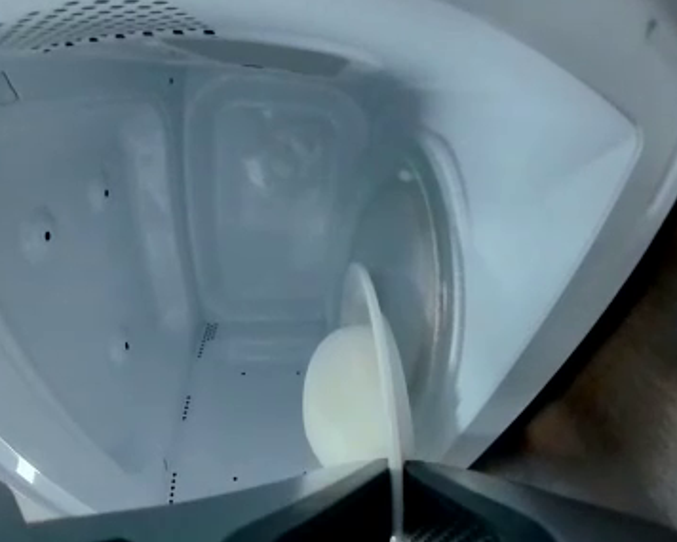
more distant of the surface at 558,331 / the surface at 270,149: The surface at 270,149
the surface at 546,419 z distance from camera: 9.7 cm
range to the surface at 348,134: 28.2 cm
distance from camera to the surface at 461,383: 9.8 cm
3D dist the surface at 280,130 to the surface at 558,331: 29.4 cm
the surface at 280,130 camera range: 28.4 cm
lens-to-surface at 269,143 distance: 29.1 cm
